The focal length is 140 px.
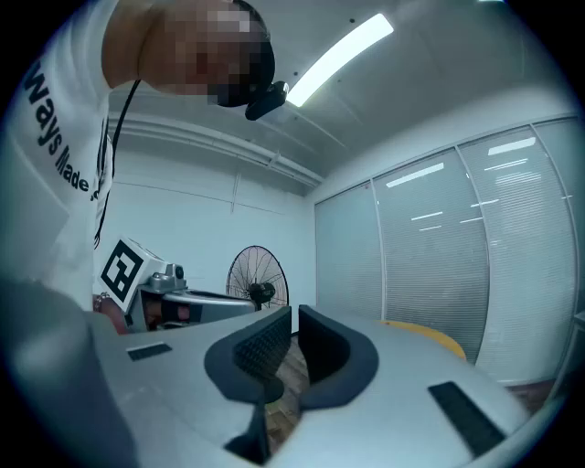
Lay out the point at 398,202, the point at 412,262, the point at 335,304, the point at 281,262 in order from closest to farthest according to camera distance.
the point at 412,262 < the point at 398,202 < the point at 335,304 < the point at 281,262

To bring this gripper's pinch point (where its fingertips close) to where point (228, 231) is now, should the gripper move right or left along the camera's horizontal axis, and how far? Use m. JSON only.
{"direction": "left", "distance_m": 0.914}

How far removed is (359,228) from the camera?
1.767 meters

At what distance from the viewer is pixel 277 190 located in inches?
96.43

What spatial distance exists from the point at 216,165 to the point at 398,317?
10.453 feet

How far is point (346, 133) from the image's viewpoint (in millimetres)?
2042

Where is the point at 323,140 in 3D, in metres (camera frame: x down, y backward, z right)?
(-1.906, -2.404, 0.572)

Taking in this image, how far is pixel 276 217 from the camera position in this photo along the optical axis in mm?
2325

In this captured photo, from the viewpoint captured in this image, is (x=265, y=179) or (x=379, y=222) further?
(x=265, y=179)

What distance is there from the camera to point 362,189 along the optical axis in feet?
5.867

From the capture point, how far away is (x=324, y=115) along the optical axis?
1837 millimetres

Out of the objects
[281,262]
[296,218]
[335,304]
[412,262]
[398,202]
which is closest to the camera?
[412,262]

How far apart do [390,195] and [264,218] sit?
5.994 ft

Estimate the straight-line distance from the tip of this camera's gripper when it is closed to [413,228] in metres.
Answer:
1.703

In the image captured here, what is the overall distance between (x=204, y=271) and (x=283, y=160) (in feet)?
6.226

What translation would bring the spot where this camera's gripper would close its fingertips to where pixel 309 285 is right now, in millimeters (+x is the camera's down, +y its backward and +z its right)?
(822, -2233, 271)

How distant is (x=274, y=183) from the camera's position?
2449 millimetres

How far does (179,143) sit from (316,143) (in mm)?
2488

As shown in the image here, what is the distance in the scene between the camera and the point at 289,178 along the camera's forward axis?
2.667 meters

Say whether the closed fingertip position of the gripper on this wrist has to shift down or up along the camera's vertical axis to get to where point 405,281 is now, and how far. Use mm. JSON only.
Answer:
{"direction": "down", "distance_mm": 431}

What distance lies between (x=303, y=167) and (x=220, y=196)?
136.5 cm

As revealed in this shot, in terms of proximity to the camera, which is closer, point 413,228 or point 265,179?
point 413,228

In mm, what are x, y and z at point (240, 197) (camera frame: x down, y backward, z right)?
(-591, -2026, -831)

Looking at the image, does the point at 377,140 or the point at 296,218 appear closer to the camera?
the point at 377,140

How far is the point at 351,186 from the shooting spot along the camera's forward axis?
1921 mm

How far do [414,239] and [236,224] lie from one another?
2.246 meters

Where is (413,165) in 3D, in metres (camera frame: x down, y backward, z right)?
(-0.822, -1.218, 1.398)
